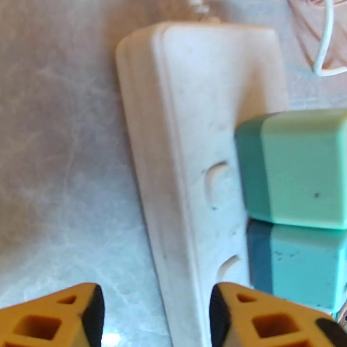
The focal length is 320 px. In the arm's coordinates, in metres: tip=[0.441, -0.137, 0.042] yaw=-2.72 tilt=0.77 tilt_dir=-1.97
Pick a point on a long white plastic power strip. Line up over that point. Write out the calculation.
Long white plastic power strip: pixel (180, 103)
Spot straight below the gripper: (83, 249)
Gap right in the picture ~ 0.020 m
Gap up in the picture ~ 0.054 m
Picture right, in the arm's axes = (cos(yaw), sin(yaw)) = (cos(-2.72), sin(-2.72)) = (-0.912, -0.409)
Picture up, in the arm's axes = (-sin(yaw), cos(yaw)) = (0.409, -0.912)
Move = gap right * picture right + gap up * picture up = 0.020 * (-0.912, -0.409) + 0.054 * (0.409, -0.912) = (0.004, -0.057) m
New position = tip + move = (0.441, -0.137) + (0.004, -0.057) = (0.445, -0.194) m
Distance to move = sqrt(0.004**2 + (-0.057)**2) = 0.057 m
Already lined up (within 0.02 m)? 0.057 >= 0.02, so no
